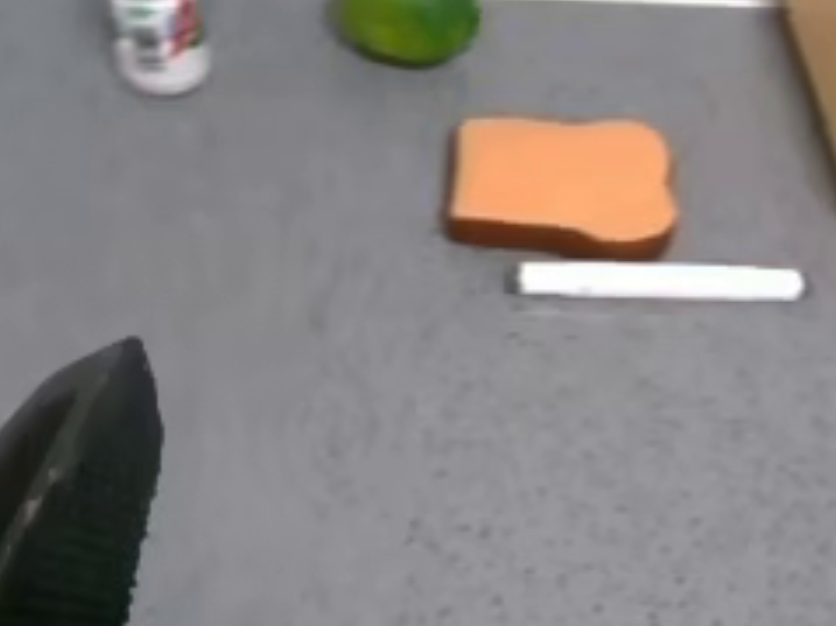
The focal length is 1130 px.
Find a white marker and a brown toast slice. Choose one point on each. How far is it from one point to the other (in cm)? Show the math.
White marker: at (669, 281), depth ≈ 56.1 cm
Brown toast slice: at (561, 180), depth ≈ 58.5 cm
Gap in the image plane ≈ 7.6 cm
Depth gap = 58.5 - 56.1 = 2.4 cm
Total distance = √(gap in the image plane² + depth gap²) = √(7.6² + 2.4²) = 8.0 cm
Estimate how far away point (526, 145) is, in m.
0.598
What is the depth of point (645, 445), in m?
0.516
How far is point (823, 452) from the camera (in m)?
0.522
